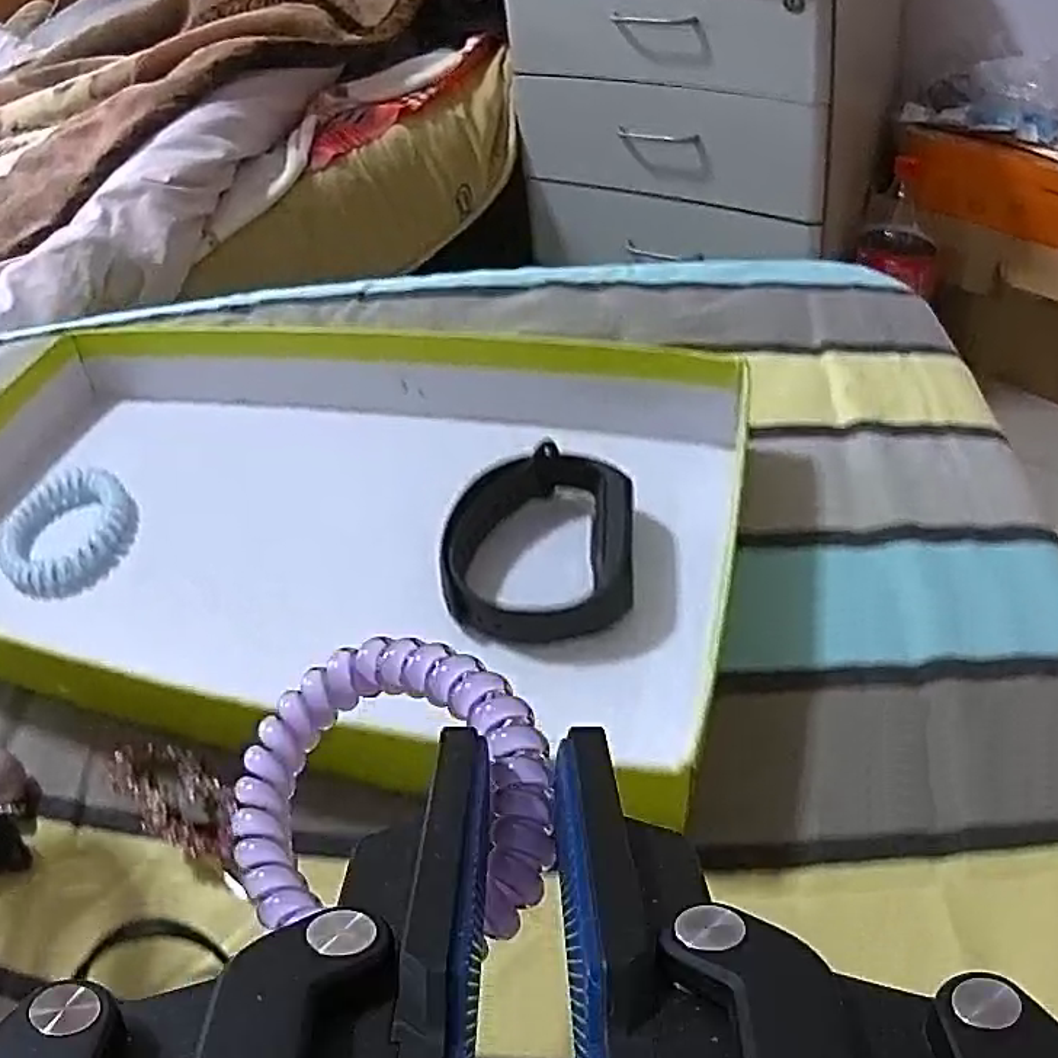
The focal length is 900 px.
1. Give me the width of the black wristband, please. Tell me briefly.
The true width of the black wristband is 52 mm.
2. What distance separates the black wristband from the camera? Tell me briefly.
In camera coordinates, the black wristband has a depth of 265 mm.
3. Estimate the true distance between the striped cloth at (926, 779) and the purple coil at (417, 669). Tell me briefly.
Going straight from the striped cloth at (926, 779) to the purple coil at (417, 669) covers 135 mm.
